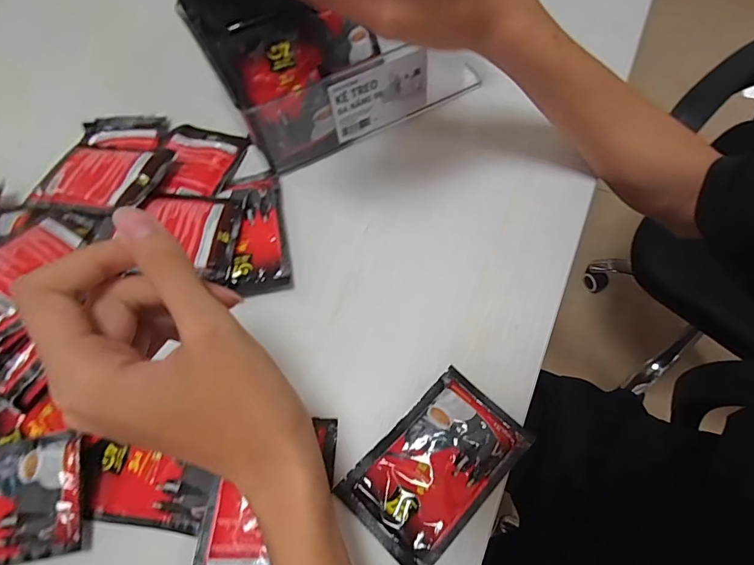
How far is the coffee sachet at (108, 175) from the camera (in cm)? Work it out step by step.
Opposite edges: (24, 203), (173, 152)
Actual size: about 11.6 cm
Size in the image = sqrt((173 - 24)^2 + (203 - 152)^2) = 157 px
Focal length: about 440 px
Depth = focal length * actual size / size in the image = 440 * 11.6 / 157 = 32.5 cm
